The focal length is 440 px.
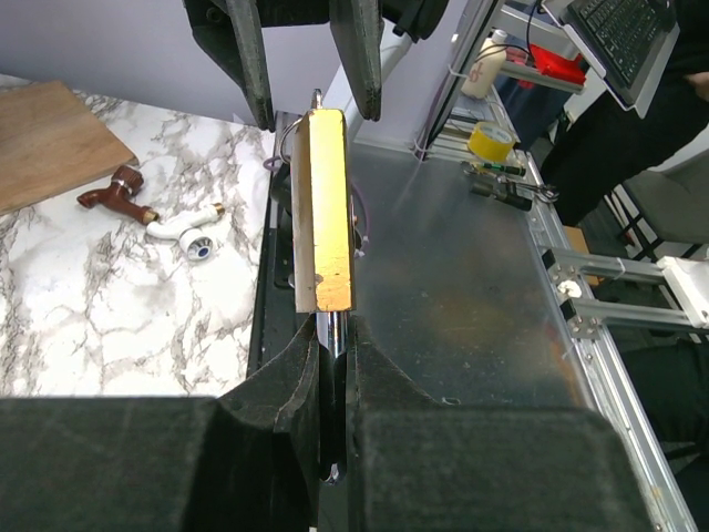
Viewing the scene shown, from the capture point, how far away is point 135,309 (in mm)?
544

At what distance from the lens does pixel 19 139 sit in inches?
24.71

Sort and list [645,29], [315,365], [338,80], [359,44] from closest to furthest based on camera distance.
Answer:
[315,365], [359,44], [338,80], [645,29]

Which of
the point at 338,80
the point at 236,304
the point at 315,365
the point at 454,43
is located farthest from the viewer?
the point at 454,43

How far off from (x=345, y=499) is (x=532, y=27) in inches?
30.97

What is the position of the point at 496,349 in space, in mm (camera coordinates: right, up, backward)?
(214, -120, -665)

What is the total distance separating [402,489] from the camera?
31 mm

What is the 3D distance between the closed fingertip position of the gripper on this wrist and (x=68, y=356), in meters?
0.475

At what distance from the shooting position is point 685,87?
3.893 ft

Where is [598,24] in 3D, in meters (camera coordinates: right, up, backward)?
(0.304, 0.311, -0.541)

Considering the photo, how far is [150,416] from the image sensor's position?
35mm

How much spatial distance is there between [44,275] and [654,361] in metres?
1.010

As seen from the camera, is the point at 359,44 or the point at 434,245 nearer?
the point at 359,44

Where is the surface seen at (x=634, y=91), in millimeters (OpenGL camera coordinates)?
(350, 227, -543)

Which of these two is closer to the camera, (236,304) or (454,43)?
(236,304)

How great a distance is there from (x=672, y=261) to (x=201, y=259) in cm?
87.5

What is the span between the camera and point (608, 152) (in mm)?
1396

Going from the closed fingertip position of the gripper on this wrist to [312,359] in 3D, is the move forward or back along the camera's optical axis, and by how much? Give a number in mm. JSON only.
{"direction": "back", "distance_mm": 46}

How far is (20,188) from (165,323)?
28.2 cm

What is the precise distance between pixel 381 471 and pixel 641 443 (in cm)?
77.7

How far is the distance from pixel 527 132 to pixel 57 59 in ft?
4.640

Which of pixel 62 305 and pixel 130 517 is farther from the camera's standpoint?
pixel 62 305

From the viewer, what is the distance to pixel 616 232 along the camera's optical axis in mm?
2426

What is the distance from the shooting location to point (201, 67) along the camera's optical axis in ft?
2.471

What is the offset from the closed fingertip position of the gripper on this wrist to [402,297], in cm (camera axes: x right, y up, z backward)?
(7.6, -2.2, -52.2)

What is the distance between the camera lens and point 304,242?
0.360 ft

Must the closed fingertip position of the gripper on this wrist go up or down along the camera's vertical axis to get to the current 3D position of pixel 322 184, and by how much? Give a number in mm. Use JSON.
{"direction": "up", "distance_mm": 40}
